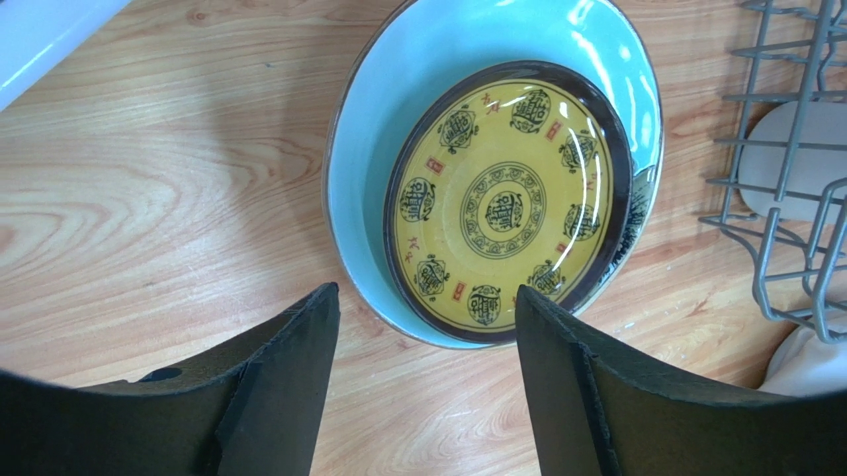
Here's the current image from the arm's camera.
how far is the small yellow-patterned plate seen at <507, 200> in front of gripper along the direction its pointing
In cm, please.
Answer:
8.8 centimeters
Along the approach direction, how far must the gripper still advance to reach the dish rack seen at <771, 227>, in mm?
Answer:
99 millimeters
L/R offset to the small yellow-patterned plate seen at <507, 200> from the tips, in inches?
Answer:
Right 1.7 inches
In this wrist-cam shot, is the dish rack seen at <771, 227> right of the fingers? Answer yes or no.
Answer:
Yes
